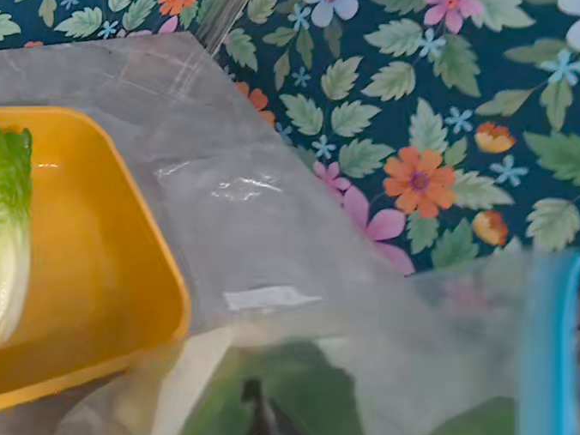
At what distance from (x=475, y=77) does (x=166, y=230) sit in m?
0.40

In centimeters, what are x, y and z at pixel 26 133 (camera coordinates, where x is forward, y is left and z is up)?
(47.4, 23.0, 6.5)

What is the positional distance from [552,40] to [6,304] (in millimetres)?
620

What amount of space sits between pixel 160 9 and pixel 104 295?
0.46m

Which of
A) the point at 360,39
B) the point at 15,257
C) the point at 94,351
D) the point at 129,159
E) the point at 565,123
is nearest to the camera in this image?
the point at 15,257

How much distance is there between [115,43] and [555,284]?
0.72m

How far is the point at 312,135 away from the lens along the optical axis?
35.97 inches

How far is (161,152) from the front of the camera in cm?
71.9

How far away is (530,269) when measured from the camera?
0.21 m

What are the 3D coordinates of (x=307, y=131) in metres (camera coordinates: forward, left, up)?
(0.919, -0.020, 0.120)

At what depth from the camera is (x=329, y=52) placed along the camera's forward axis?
0.86 m

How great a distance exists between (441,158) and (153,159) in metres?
0.36

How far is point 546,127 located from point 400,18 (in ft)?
0.63

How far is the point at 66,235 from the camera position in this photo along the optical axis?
0.55 metres

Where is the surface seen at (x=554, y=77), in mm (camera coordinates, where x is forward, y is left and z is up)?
(738, -263, 147)

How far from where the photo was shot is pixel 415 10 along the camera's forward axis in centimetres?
78.7

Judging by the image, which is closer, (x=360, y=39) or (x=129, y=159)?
(x=129, y=159)

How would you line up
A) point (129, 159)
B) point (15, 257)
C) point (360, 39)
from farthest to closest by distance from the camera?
point (360, 39) → point (129, 159) → point (15, 257)

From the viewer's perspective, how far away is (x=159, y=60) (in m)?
0.84

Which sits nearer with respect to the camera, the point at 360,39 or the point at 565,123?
the point at 565,123

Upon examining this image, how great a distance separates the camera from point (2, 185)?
42.2cm

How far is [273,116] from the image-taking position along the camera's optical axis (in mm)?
944

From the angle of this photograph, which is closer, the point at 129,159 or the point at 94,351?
the point at 94,351
